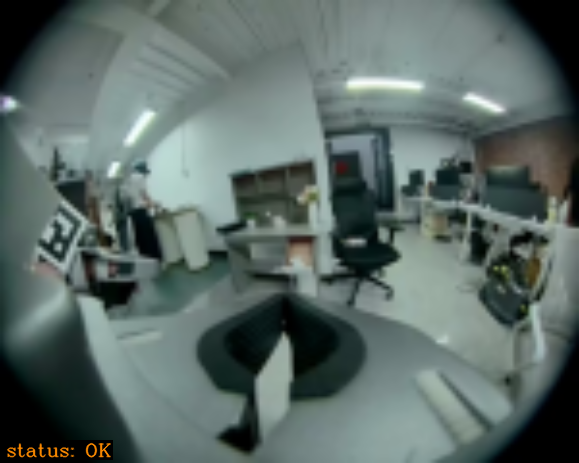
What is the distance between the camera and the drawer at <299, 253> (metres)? The camera is 1.01m from the drawer at <299, 253>.
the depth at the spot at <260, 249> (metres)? 1.57m.
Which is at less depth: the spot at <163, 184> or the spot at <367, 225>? Looks like the spot at <367, 225>.
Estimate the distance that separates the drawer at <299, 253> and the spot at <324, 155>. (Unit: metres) Roughly 0.89m.
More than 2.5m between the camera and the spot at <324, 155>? no
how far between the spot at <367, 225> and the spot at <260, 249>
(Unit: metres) The distance is about 1.23m.
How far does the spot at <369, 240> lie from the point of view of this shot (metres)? Approximately 1.34m.
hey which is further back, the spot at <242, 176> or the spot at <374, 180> The spot at <374, 180>.
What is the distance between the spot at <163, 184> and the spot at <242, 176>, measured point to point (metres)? Roughly 1.85m in a straight line.
